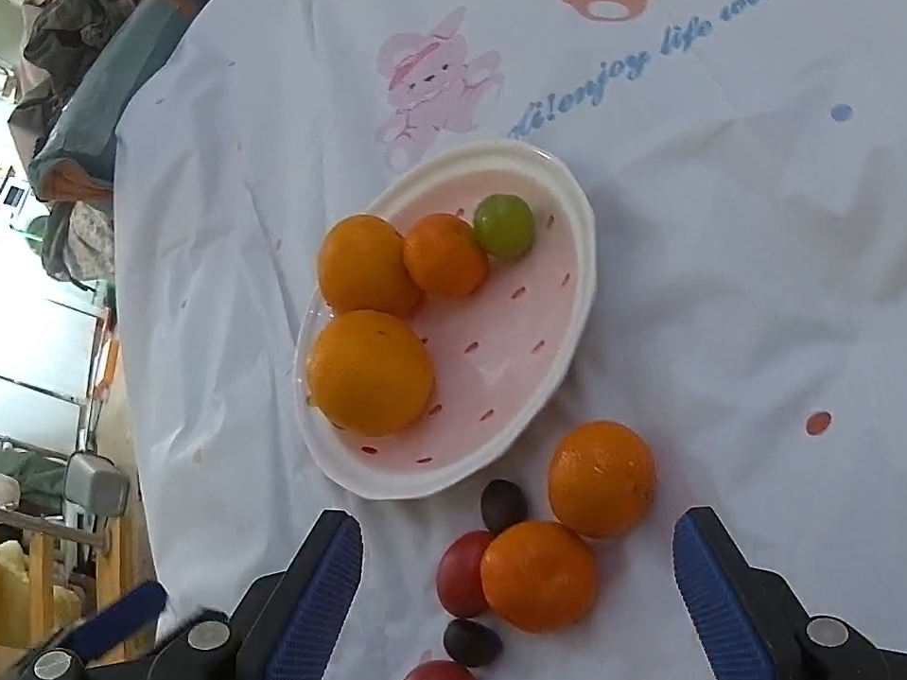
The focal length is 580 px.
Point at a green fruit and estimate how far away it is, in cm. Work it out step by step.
Pixel: (505, 220)
Endpoints: (504, 194), (504, 258)
Span in pixels = 258 - 194 = 64 px
Real span ~ 3.3 cm
Depth = focal length * real span / span in pixels = 580 * 3.3 / 64 = 29.9 cm
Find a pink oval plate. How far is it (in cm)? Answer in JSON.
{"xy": [500, 344], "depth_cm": 28.5}
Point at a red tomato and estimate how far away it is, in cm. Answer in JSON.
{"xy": [458, 575], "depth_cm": 23.0}
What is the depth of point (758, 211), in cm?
21.8
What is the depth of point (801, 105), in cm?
21.7
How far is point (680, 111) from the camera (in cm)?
25.4
